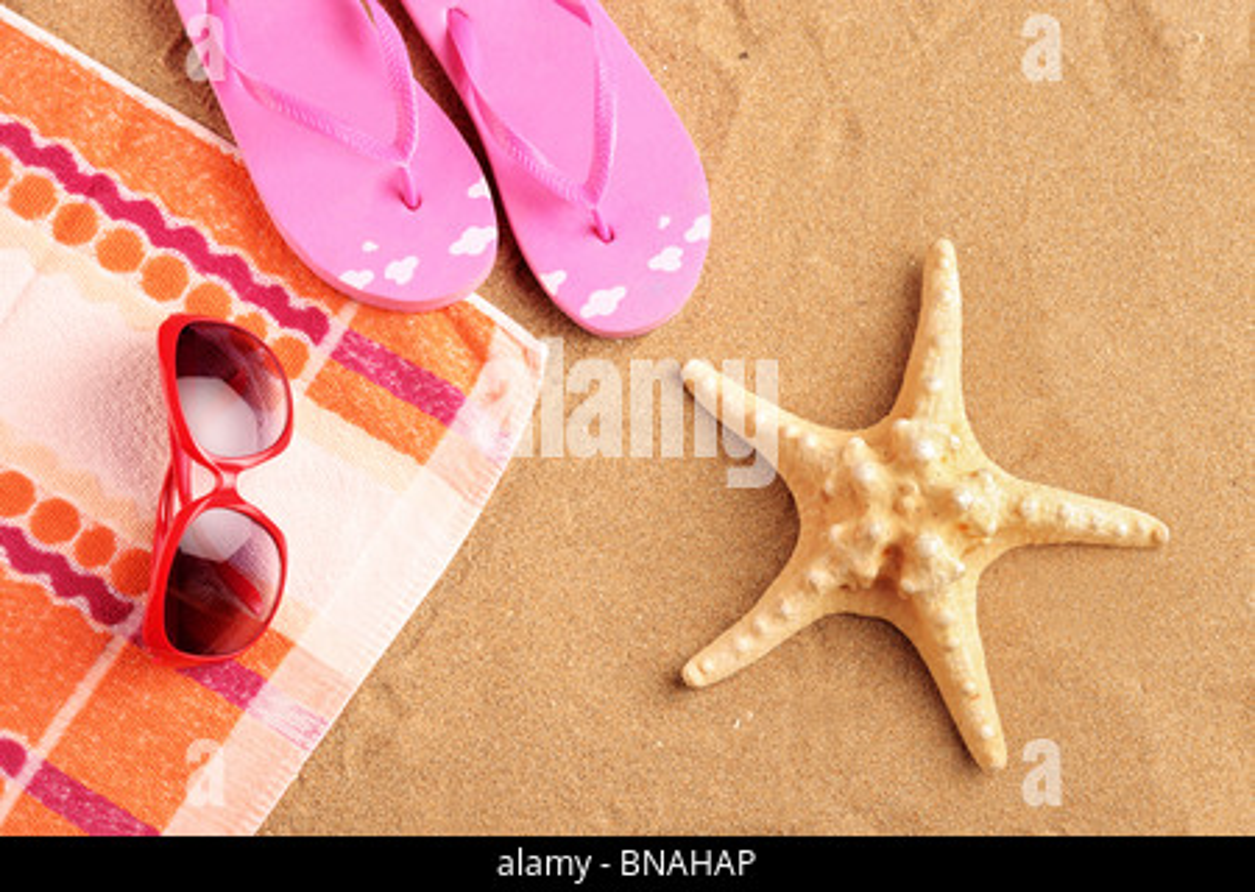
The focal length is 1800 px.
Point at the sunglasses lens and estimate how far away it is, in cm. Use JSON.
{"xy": [221, 583], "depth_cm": 73.5}
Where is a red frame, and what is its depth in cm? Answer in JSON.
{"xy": [216, 497], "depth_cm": 72.8}
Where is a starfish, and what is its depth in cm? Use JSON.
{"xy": [902, 519], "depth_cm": 75.6}
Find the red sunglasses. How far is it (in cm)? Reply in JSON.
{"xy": [218, 522], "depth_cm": 73.2}
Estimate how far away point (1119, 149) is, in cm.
82.8
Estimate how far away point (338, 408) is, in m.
0.79
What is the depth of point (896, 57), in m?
0.83
